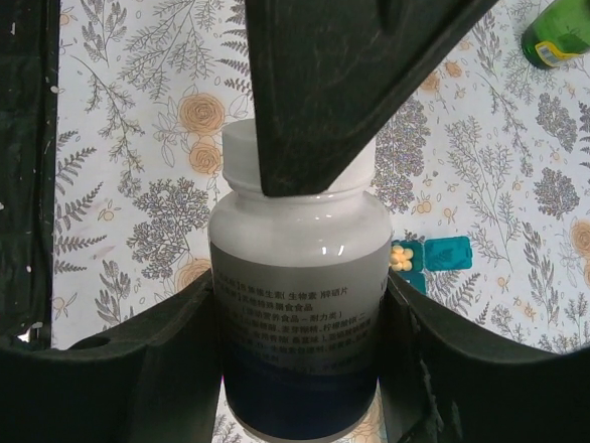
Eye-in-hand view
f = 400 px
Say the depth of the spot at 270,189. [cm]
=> 7.8 centimeters
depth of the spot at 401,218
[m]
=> 0.375 meters
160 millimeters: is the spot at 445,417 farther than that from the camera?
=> nope
